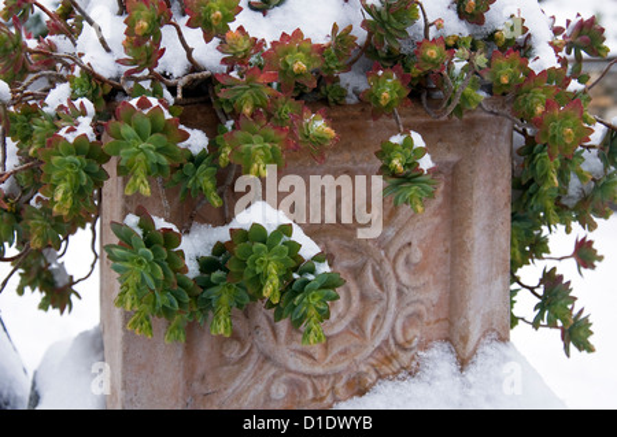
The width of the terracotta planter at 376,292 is 32.3cm.
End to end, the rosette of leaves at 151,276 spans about 10.6cm.
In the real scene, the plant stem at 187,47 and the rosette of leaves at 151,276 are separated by 19.6cm, point to point.
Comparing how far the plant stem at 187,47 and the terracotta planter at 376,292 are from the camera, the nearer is the plant stem.
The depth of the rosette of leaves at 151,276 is 75.4cm.
